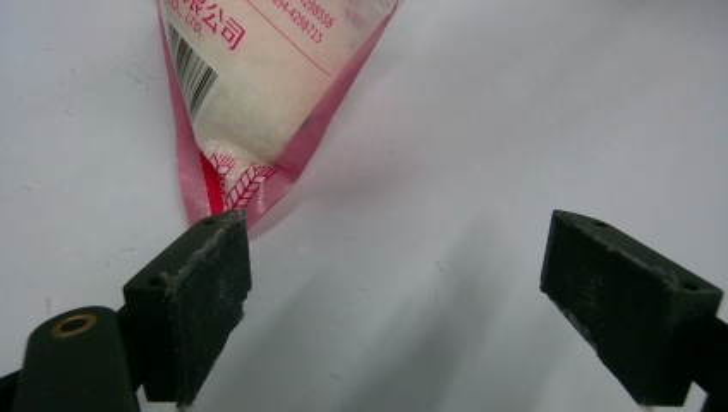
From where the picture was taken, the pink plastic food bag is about 0.119 m away.
